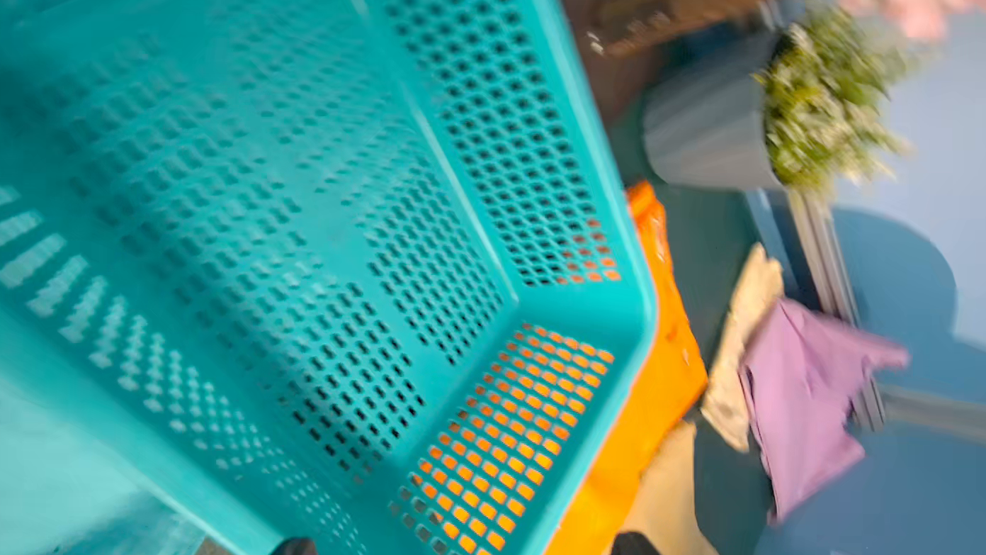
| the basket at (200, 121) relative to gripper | Left 13.4 cm / up 3.6 cm / forward 17.6 cm. |
